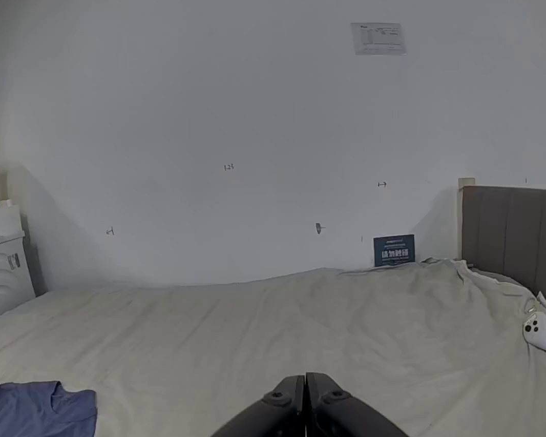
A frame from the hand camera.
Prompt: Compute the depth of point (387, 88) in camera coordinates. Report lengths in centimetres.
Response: Point (387, 88) sits about 106.5 cm away.

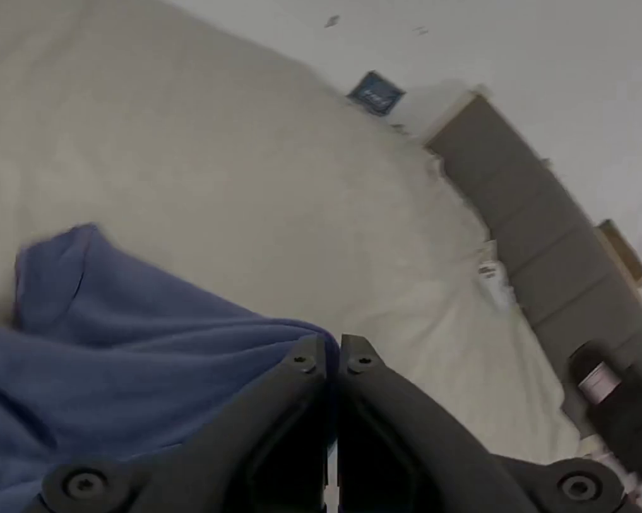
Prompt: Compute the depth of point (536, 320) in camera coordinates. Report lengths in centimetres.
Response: Point (536, 320) sits about 80.4 cm away.

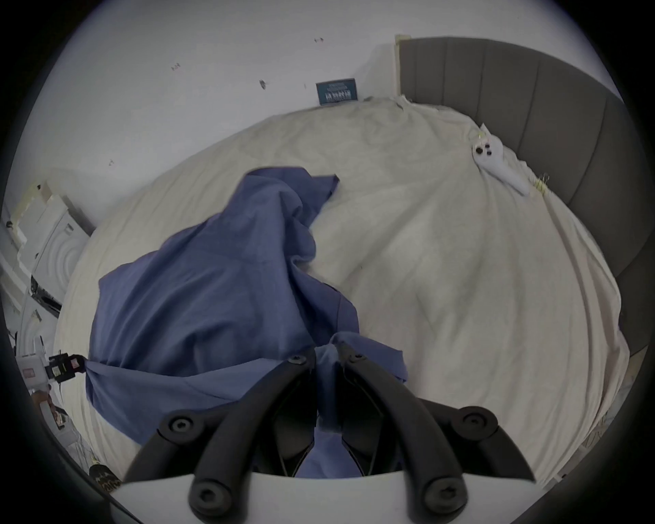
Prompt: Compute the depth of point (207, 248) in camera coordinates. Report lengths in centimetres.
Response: Point (207, 248) sits about 23.4 cm away.

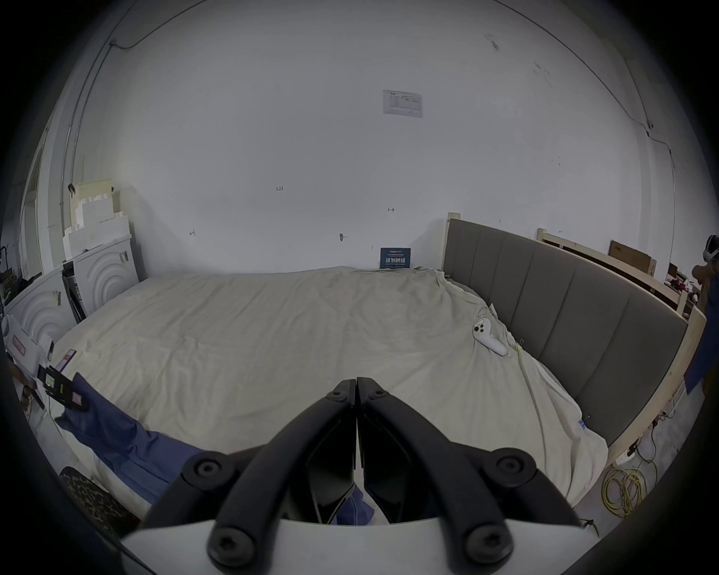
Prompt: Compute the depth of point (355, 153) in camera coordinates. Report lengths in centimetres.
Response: Point (355, 153) sits about 98.1 cm away.

